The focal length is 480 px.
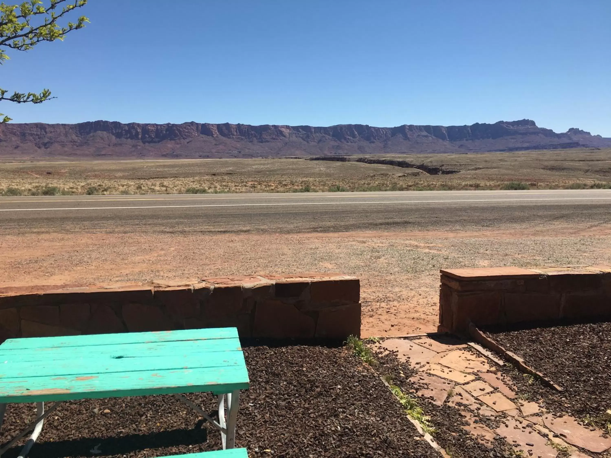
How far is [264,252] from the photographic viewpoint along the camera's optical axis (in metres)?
9.95

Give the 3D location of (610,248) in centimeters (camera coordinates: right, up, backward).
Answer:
(671, -42, -1052)

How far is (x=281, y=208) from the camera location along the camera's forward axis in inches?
698

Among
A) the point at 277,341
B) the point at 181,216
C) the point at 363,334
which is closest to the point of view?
the point at 277,341

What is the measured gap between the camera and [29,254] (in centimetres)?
985

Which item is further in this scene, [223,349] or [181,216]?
[181,216]

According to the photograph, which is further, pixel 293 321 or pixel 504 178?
pixel 504 178

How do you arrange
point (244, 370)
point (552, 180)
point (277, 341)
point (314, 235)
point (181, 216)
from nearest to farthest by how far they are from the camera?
point (244, 370) < point (277, 341) < point (314, 235) < point (181, 216) < point (552, 180)

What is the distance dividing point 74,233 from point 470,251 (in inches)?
382

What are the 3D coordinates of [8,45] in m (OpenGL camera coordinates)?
(-3.19, 1.97, -5.12)

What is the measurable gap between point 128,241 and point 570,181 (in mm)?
39133

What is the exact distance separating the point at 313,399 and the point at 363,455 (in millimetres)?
670

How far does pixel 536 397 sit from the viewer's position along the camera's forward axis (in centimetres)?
352

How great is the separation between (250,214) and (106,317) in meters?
12.0

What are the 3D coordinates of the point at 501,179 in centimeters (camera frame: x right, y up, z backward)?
(1663, 417, -4053)

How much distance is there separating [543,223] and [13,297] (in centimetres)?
1443

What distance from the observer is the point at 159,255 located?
31.7 ft

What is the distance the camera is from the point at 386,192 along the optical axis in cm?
2527

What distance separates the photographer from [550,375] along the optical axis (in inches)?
150

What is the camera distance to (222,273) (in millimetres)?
8055

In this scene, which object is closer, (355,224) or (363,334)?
(363,334)

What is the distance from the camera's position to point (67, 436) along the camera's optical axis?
3.00m

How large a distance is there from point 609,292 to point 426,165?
236 feet
